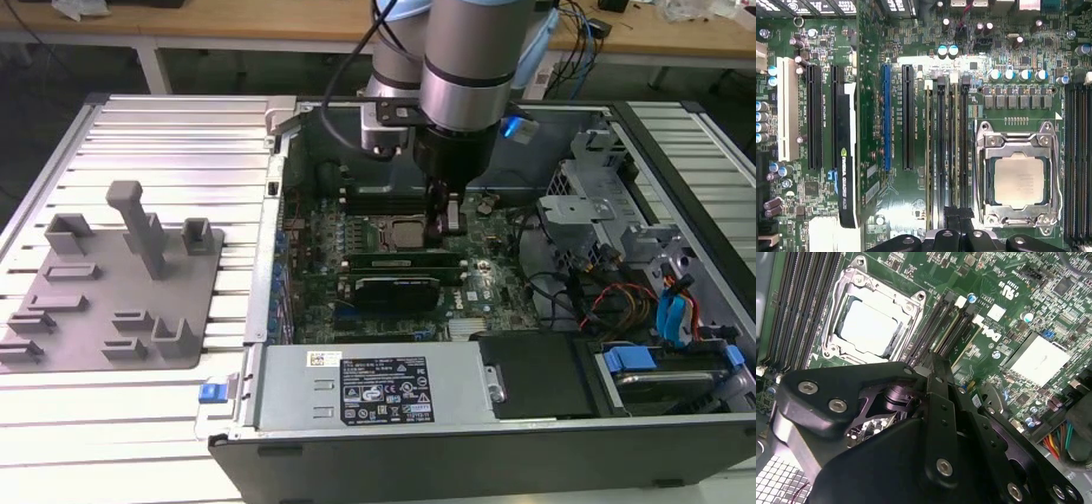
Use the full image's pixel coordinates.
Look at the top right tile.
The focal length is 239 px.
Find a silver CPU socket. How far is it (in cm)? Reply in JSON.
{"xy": [1018, 180], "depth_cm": 20.5}
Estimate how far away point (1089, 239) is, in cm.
20.6
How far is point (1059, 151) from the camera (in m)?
0.21
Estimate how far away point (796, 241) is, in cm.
21.0
